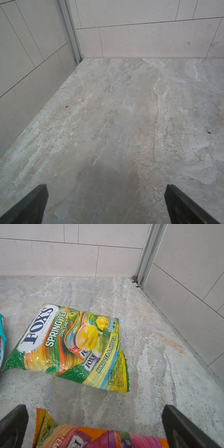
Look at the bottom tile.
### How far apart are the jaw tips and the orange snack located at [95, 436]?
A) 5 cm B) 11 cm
A

